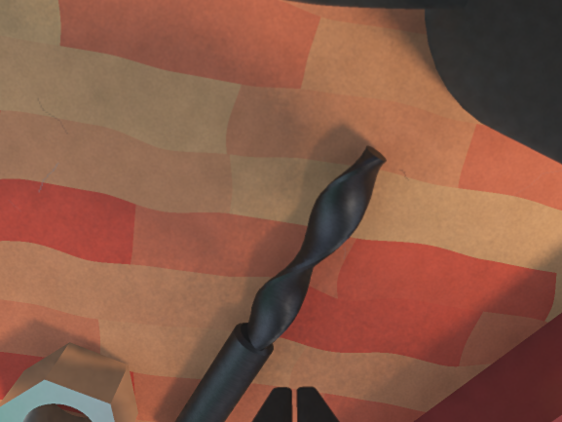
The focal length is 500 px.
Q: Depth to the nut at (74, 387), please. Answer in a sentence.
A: I'd say 13.5 cm.
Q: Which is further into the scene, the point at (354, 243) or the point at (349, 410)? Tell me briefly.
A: Probably the point at (349, 410).
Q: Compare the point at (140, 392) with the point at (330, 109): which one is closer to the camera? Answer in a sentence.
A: The closer one is the point at (330, 109).
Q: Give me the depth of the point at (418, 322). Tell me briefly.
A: 14.6 cm, roughly.
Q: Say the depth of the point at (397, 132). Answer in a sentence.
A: That's 12.6 cm.
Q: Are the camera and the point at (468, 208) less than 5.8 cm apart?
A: Nope
